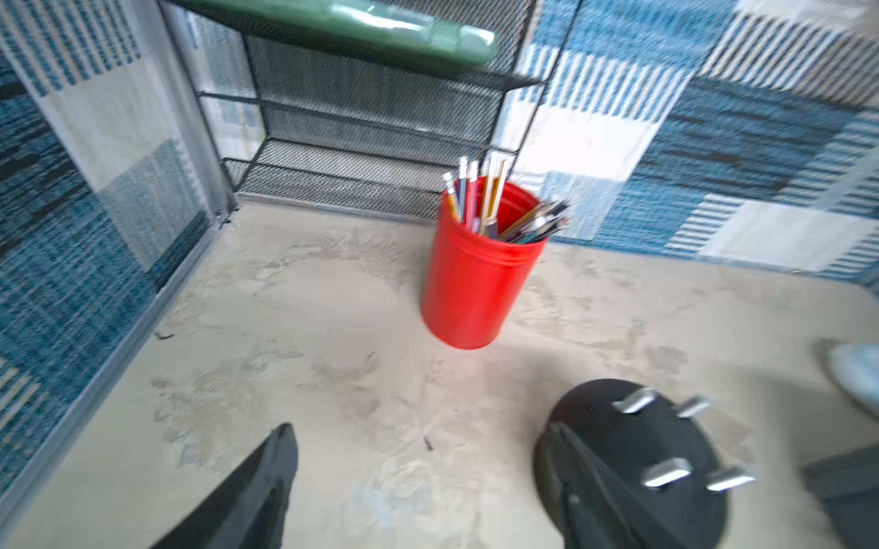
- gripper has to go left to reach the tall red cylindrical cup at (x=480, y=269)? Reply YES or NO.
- NO
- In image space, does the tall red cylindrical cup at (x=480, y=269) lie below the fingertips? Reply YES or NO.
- NO
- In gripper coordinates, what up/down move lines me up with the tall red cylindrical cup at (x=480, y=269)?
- down: 3.9 cm
